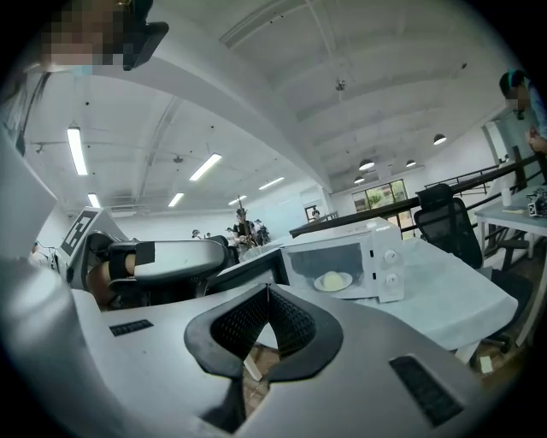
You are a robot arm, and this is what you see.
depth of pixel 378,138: 11.1 feet.
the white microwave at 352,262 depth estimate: 1.9 feet.
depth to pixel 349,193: 19.0 feet.
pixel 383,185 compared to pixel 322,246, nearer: Pixel 322,246.
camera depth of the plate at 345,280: 1.5 feet.
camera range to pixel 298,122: 9.2 feet.
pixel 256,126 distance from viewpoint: 4.0 feet.
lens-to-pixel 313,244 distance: 1.5 feet.
